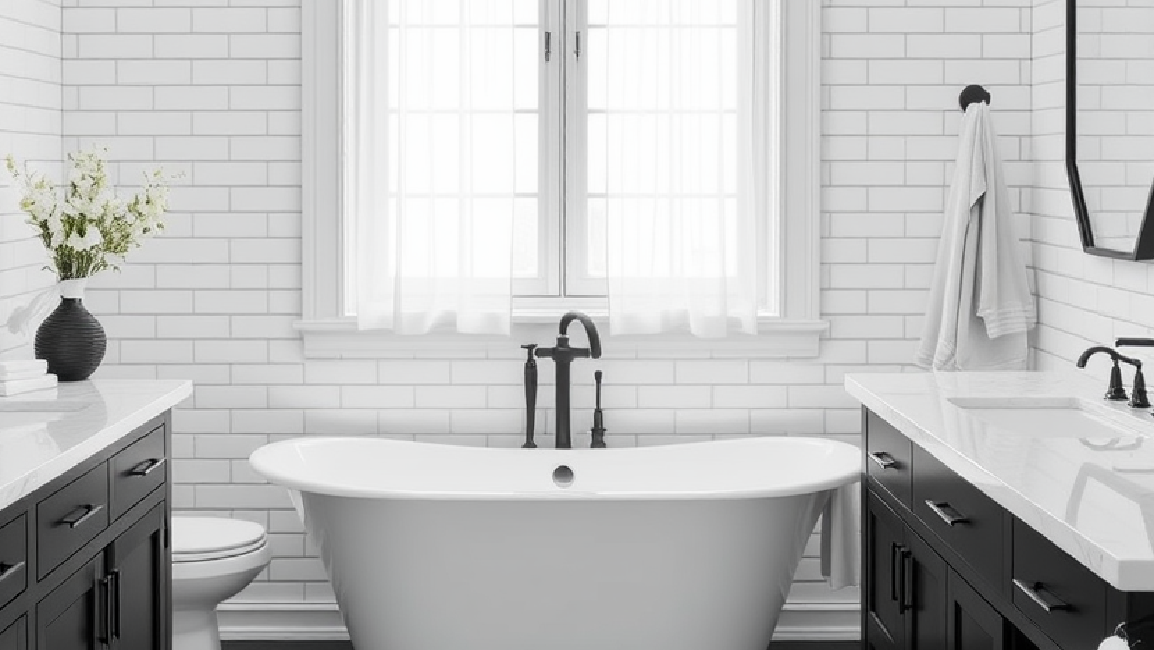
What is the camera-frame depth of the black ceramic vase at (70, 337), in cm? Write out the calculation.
Edges: (70, 281), (70, 381)
Physical size parallel to the image plane: about 24.5 cm
Size in pixels = 381 - 281 = 100 px
Focal length: about 1620 px
Depth = focal length * physical size / size in pixels = 1620 * 24.5 / 100 = 396.9 cm
